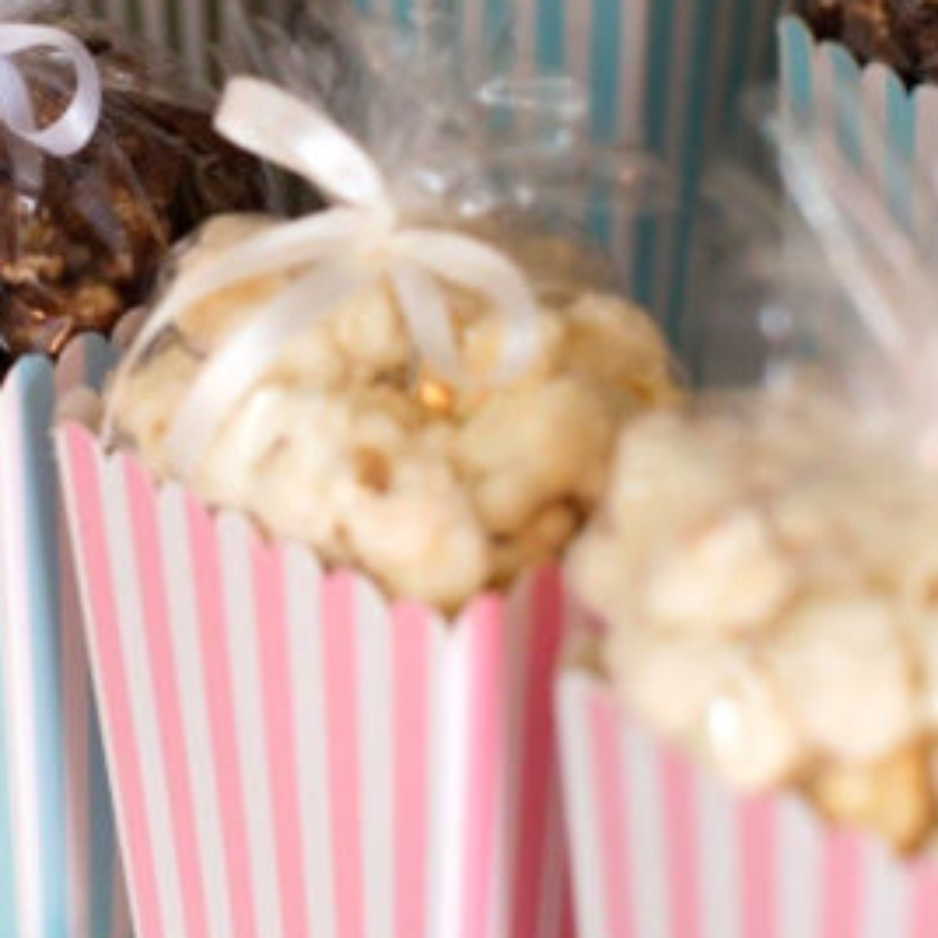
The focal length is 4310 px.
Prompt: does the pink striped popcorn box at (x=337, y=859) sit further than 40 centimetres away from the lens
1) No 2) Yes
Response: 2) Yes

Prompt: Give me the range from the camera to the caramel popcorn ball at (x=411, y=428).
1) 111.7 centimetres 2) 66.5 centimetres
Response: 2) 66.5 centimetres

Prompt: I'm wondering how far the caramel popcorn ball at (x=411, y=428) is from the pink striped popcorn box at (x=337, y=859).
1) 7.0 centimetres 2) 10.0 centimetres 3) 20.9 centimetres 4) 14.5 centimetres
Response: 1) 7.0 centimetres

